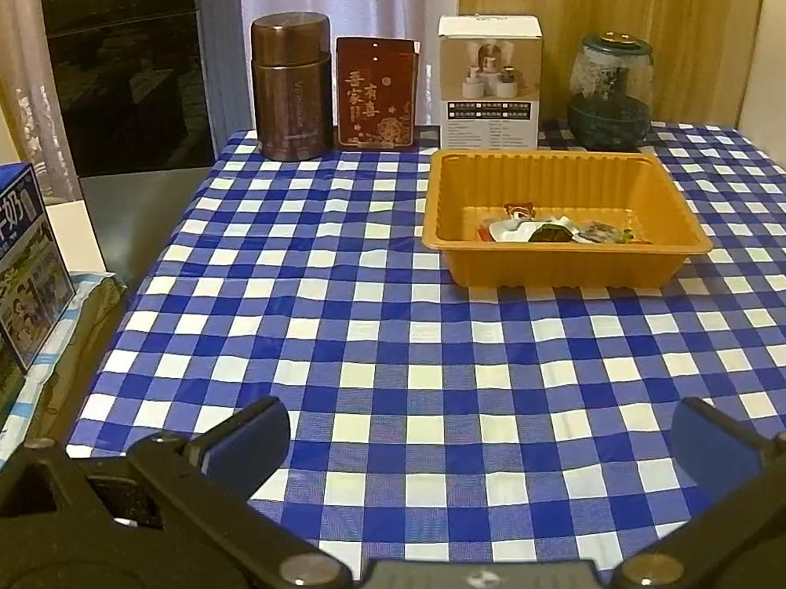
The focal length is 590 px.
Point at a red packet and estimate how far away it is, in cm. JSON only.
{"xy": [377, 92], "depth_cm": 77.2}
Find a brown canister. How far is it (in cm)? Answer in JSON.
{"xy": [292, 85], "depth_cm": 73.3}
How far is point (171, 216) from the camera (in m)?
1.01
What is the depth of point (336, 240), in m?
0.63
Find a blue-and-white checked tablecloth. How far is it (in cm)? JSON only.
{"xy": [467, 342], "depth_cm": 51.1}
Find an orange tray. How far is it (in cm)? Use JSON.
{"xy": [563, 263], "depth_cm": 55.0}
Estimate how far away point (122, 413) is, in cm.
40.0
